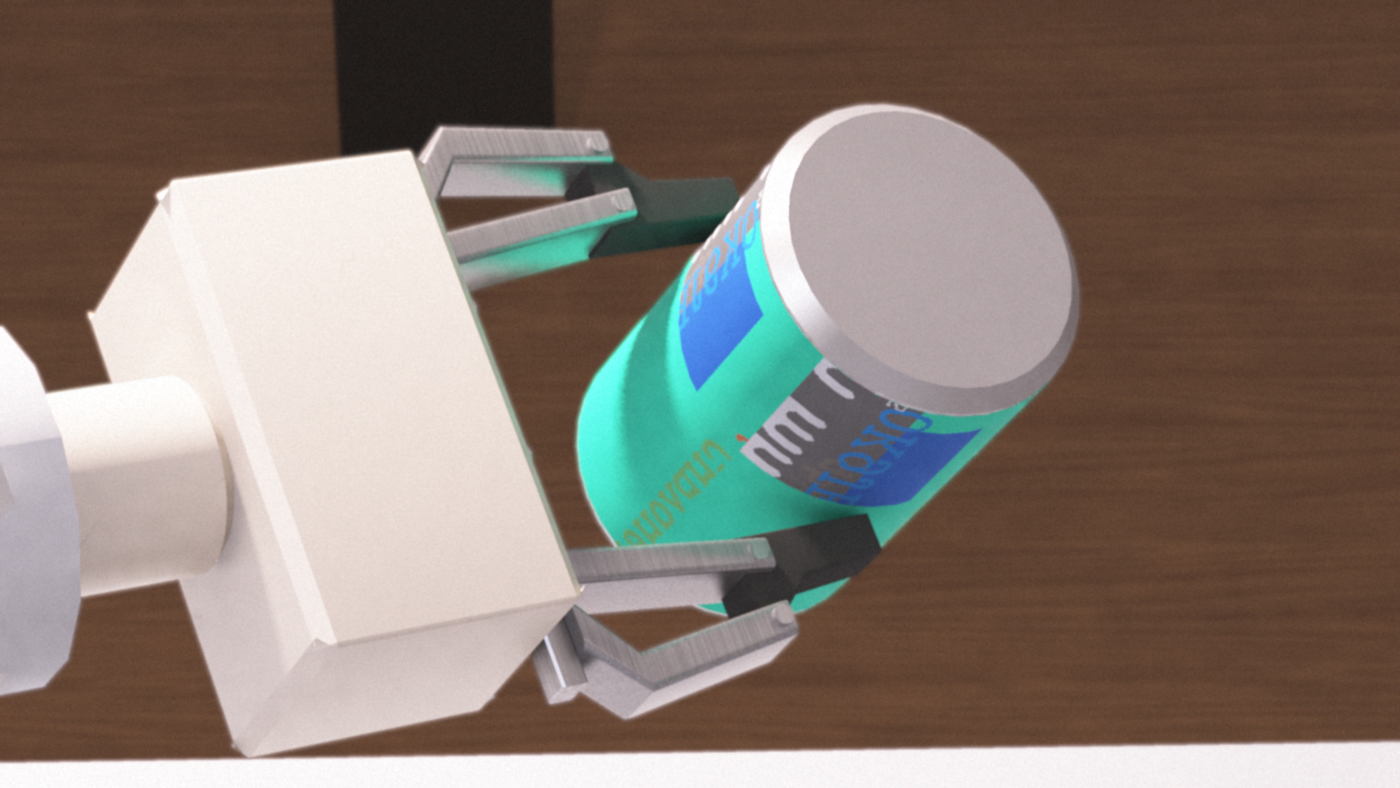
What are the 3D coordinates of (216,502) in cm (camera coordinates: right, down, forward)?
(-9.4, 2.1, 78.5)

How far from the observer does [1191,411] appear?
244.5 cm

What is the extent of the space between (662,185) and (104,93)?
1928mm

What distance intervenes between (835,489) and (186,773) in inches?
10.70

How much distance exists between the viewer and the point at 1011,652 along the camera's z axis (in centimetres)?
224.6

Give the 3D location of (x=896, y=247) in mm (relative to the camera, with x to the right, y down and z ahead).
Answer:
(41, -30, 833)

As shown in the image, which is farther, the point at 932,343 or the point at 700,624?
the point at 700,624

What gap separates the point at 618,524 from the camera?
2.934 feet

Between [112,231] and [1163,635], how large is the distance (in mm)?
770

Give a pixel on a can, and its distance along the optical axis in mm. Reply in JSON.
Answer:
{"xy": [834, 341], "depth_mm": 817}

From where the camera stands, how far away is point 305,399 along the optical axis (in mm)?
789

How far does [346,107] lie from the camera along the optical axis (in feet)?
8.57

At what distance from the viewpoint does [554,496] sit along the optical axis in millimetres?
2368

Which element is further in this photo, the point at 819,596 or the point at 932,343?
the point at 819,596

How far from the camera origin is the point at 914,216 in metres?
0.84

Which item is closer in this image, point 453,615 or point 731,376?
point 453,615

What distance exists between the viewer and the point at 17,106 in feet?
9.00

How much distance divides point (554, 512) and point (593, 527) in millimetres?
27
